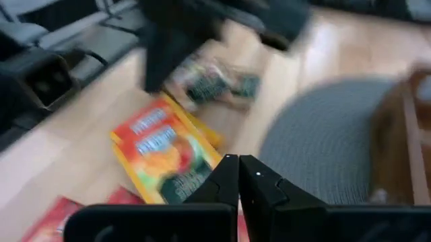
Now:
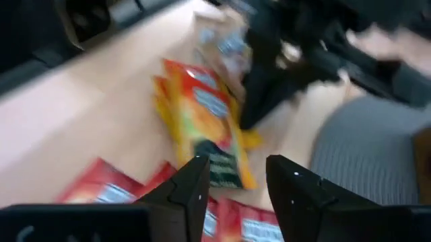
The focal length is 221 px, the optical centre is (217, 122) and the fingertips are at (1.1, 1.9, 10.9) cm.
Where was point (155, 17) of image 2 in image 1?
[115, 66]
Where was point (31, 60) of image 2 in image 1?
[11, 127]
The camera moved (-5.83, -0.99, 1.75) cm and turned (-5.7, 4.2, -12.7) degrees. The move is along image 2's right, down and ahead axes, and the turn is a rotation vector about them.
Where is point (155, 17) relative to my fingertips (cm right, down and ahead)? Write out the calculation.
Same point in image 1: (115, 66)
Lens distortion: small
With the camera's turn undone = (115, 66) rotated by (5.7, -4.2, 12.7) degrees = (109, 15)
Disparity in x = 109 - 155 = -46 px
Pixels from centre = 109 - 217 = -108 px
Depth = (focal length · move right - pixels from centre · move ahead) / disparity = (221 · (-5.83) - (-108) · 1.75) / (-46) = (-1288.43 - (-189)) / (-46) = -1099.43 / (-46) = 23.9 cm
Right of the camera ≈ -6.8 cm
Down from the camera ≈ -11.6 cm
Offset = (right, down, depth) - fingertips = (-6.8, -11.6, 23.9) - (1.1, 1.9, 10.9) = (-7.9, -13.5, 13.0) cm
Is that point where the fingertips would close? no
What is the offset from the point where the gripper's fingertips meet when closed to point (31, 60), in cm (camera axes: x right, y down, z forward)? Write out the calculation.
Same point in image 1: (11, 127)
Lens distortion: small
With the camera's turn undone = (11, 127) rotated by (5.7, -4.2, 12.7) degrees = (-18, 53)
Disparity in x = -18 - 31 = -49 px
Pixels from centre = -18 - 217 = -235 px
Depth = (focal length · move right - pixels from centre · move ahead) / disparity = (221 · (-5.83) - (-235) · 1.75) / (-49) = (-1288.43 - (-411.25)) / (-49) = -877.18 / (-49) = 17.9 cm
Right of the camera ≈ -15.3 cm
Down from the camera ≈ -5.1 cm
Offset = (right, down, depth) - fingertips = (-15.3, -5.1, 17.9) - (1.1, 1.9, 10.9) = (-16.4, -7.0, 7.0) cm
Is that point where the fingertips would close? no
